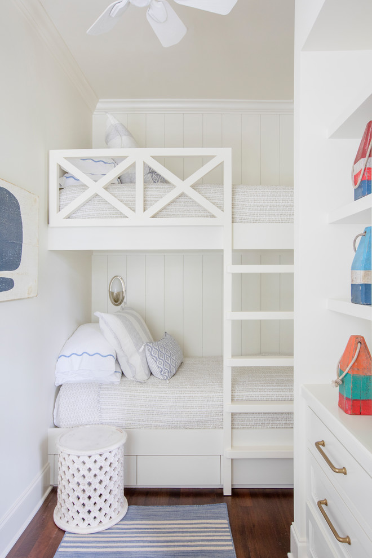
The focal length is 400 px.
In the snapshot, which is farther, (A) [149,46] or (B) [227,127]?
(B) [227,127]

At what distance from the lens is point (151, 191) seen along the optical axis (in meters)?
2.26

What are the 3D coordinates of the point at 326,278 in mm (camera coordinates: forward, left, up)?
(1511, -533, 1)

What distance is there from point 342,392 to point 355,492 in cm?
30

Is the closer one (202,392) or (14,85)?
(14,85)

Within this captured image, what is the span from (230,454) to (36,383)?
113 centimetres

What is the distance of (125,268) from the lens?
3.29 meters

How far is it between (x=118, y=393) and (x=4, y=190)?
4.14 feet

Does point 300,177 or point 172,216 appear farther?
point 172,216

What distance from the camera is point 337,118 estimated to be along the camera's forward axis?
146cm

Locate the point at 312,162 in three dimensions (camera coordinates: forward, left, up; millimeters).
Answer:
(1500, -476, 440)

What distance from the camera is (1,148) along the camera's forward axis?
1.73 meters

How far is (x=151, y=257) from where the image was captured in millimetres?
3285

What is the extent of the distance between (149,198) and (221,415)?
1.30 meters

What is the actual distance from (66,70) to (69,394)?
2023 mm

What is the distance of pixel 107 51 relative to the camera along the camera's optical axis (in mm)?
2457

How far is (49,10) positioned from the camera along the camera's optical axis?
2061mm

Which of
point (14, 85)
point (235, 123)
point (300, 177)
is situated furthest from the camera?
point (235, 123)

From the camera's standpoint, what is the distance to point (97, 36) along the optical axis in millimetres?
2285

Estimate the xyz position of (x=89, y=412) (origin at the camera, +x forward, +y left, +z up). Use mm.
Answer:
(2289, 552, -768)

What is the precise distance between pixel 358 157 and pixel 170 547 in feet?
5.81

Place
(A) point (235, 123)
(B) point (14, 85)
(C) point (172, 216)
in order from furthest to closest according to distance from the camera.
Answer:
(A) point (235, 123) > (C) point (172, 216) > (B) point (14, 85)

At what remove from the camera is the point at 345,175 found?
4.93ft
